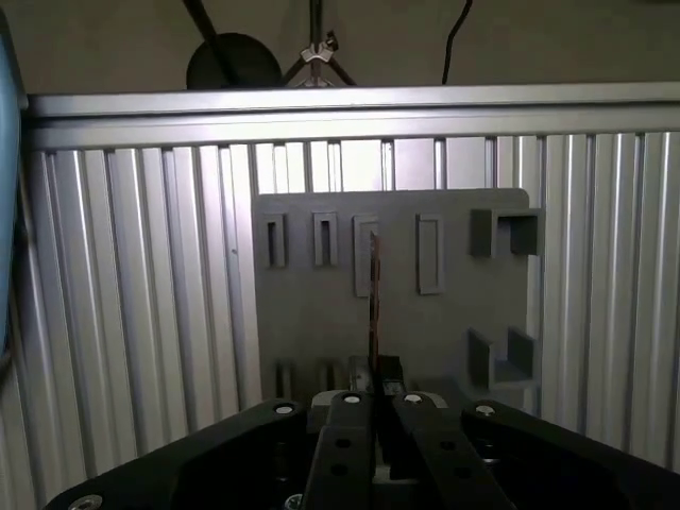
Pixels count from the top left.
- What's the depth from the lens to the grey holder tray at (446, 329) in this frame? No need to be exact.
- The grey holder tray at (446, 329) sits about 32 cm away.
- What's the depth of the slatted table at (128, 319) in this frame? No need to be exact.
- The slatted table at (128, 319) sits about 31 cm away.
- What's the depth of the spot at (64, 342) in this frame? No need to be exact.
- The spot at (64, 342) sits about 31 cm away.
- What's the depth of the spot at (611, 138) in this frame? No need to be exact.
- The spot at (611, 138) sits about 32 cm away.
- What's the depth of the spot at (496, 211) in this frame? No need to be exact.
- The spot at (496, 211) sits about 27 cm away.
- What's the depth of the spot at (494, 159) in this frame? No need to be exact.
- The spot at (494, 159) sits about 32 cm away.
